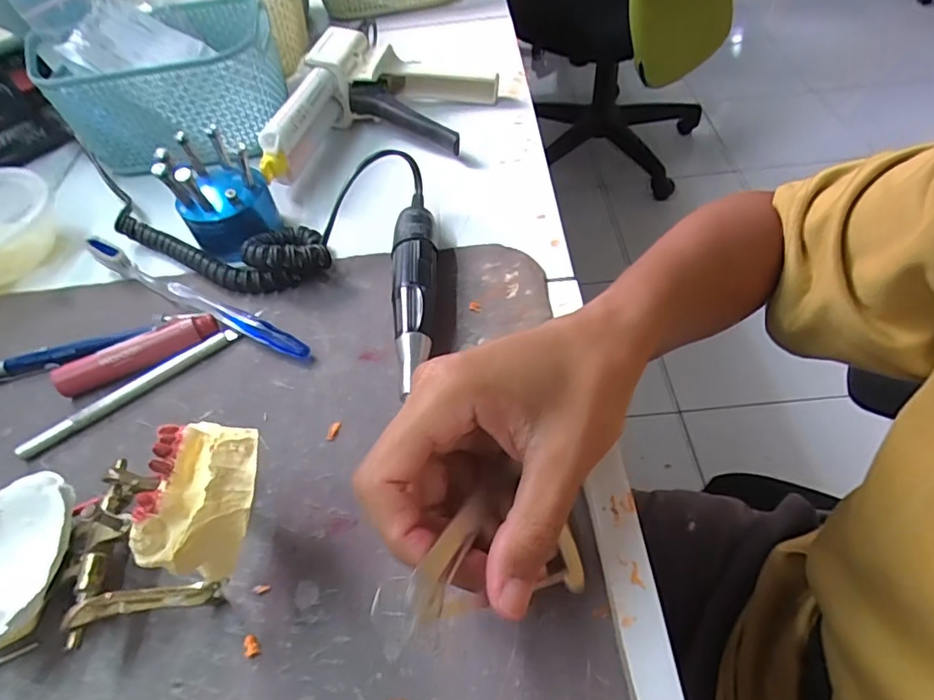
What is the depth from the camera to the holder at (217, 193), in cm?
36.9
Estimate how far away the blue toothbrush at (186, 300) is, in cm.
34.0
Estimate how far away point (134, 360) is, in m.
0.306
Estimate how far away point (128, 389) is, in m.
0.301
